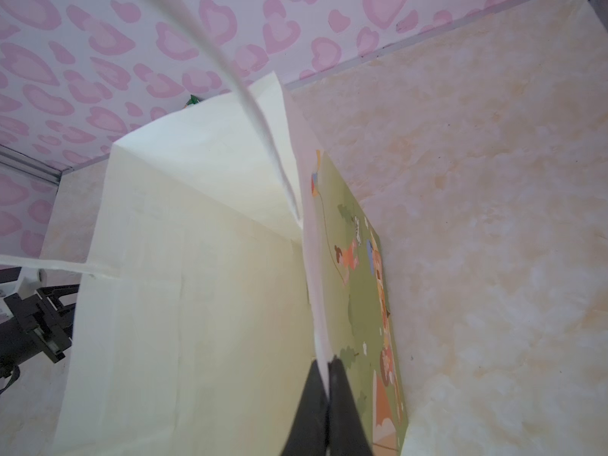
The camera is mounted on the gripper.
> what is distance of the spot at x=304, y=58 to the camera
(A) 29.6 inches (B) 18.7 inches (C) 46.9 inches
B
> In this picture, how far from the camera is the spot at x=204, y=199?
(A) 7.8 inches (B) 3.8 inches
A
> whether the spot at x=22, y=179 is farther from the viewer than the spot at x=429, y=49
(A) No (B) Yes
B
